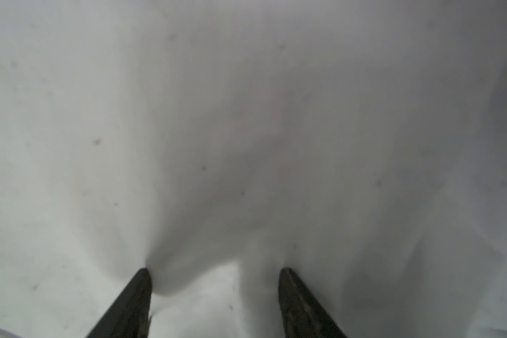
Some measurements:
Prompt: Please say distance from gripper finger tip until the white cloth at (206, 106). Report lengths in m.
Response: 0.064 metres.

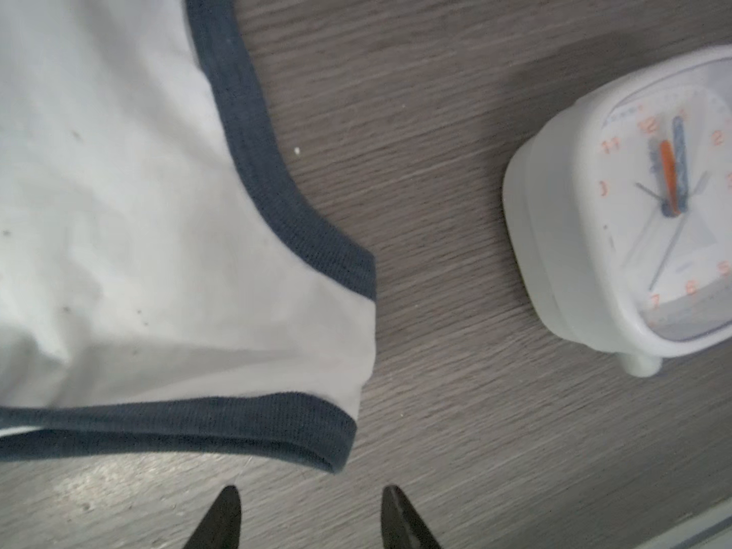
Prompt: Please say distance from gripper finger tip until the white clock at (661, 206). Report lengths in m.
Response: 0.149 metres.

